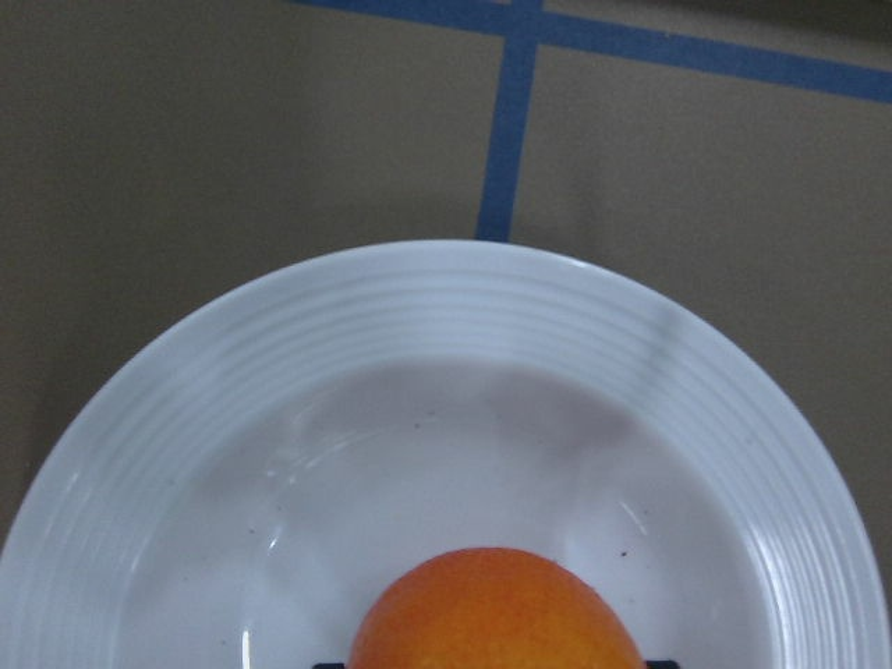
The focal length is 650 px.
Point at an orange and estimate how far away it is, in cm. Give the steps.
Position in the image: (475, 606)
Endpoints: (371, 608), (609, 608)
Apparent size = 609 - 371 = 238 px
Physical size: about 5.4 cm
Depth = focal length * physical size / apparent size = 650 * 5.4 / 238 = 14.7 cm
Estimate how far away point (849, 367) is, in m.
0.192
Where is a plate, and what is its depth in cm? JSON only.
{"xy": [382, 407], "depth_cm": 17.0}
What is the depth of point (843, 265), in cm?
19.2
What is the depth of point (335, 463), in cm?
17.5
